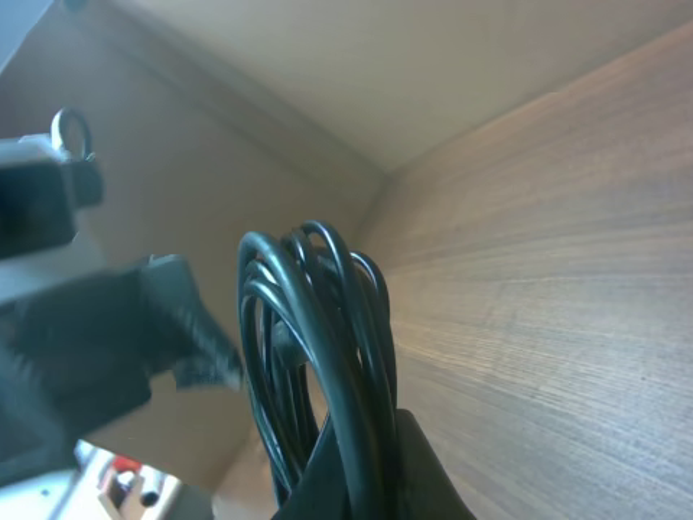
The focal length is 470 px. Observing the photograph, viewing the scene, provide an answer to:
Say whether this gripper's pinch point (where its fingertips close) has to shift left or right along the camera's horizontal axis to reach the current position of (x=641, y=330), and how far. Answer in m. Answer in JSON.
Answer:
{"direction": "right", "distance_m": 0.190}

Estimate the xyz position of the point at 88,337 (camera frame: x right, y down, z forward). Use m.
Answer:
(-0.115, 0.035, 0.218)

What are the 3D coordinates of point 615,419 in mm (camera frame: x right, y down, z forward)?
(169, 100, 280)

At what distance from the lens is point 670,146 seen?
355 millimetres

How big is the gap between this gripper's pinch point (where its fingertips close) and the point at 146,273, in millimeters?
171

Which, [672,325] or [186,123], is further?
[186,123]

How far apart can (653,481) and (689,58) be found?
0.359m

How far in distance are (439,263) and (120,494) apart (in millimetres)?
1942

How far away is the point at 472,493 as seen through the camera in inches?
13.93

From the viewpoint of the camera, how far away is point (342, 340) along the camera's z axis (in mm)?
83

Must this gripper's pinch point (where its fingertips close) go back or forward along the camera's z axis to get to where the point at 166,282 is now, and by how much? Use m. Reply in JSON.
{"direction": "forward", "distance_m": 0.130}

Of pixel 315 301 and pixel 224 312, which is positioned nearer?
pixel 315 301

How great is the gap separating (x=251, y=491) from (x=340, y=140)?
0.712m

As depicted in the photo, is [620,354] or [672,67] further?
[672,67]

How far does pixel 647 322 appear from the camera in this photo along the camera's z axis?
0.966 ft

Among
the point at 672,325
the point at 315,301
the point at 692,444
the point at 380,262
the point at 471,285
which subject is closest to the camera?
the point at 315,301

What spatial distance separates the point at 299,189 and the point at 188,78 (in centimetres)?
31.9

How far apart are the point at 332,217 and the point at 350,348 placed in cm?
97.8

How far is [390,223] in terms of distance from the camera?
2.886ft

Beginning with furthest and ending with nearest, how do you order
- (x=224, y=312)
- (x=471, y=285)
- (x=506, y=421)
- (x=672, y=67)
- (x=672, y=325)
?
(x=224, y=312), (x=471, y=285), (x=672, y=67), (x=506, y=421), (x=672, y=325)

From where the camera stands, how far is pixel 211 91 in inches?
39.28

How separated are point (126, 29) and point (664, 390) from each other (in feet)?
3.551

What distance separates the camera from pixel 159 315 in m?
0.227

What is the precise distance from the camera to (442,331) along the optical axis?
517mm

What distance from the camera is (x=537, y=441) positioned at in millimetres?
324

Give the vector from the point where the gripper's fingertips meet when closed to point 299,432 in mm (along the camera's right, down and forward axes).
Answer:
(-19, 13, 35)

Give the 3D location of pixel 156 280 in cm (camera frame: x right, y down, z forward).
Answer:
(-8.9, 1.0, 22.6)
